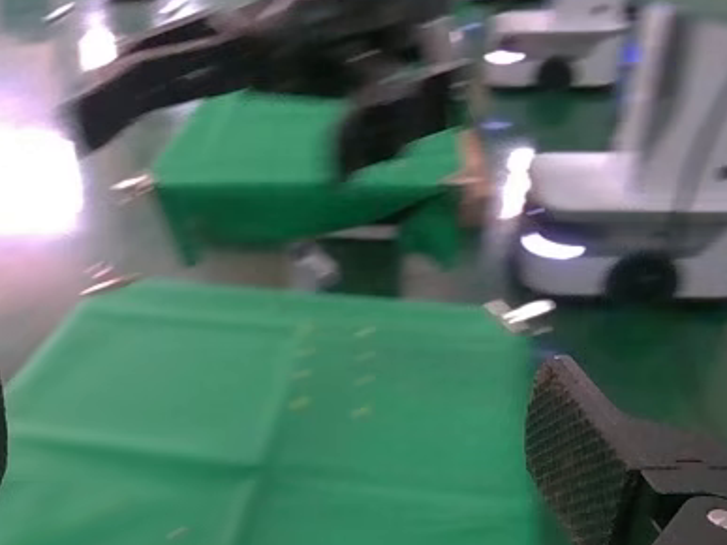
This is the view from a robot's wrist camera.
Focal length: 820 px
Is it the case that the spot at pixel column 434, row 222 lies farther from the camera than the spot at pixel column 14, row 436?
Yes
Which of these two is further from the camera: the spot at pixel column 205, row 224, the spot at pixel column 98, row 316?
The spot at pixel column 205, row 224
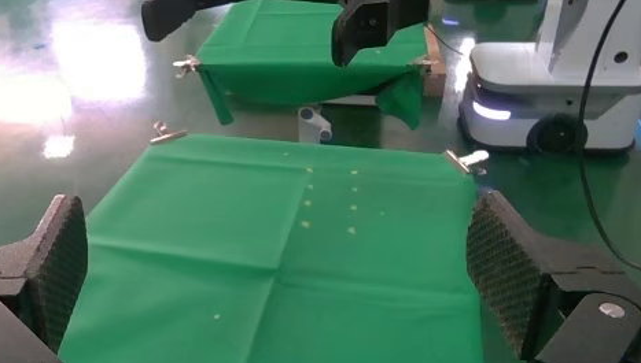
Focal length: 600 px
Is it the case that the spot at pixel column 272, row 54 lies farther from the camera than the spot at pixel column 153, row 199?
Yes
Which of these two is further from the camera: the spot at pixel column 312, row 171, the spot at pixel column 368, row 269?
The spot at pixel column 312, row 171
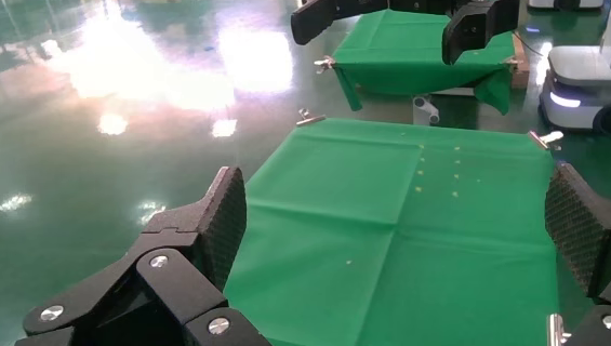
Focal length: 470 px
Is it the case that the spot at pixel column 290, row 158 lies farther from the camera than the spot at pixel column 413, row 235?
Yes
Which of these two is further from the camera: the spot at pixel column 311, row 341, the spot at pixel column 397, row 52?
The spot at pixel column 397, row 52
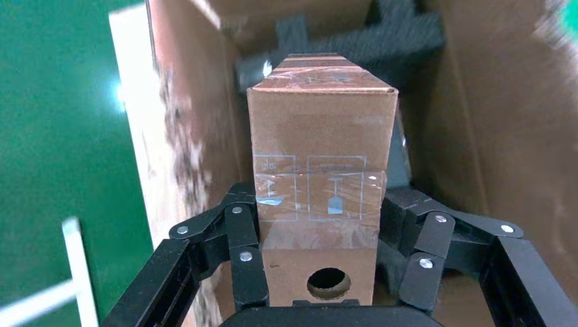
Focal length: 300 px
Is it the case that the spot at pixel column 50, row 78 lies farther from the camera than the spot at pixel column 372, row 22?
Yes
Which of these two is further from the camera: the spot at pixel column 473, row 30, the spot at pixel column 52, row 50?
The spot at pixel column 52, row 50
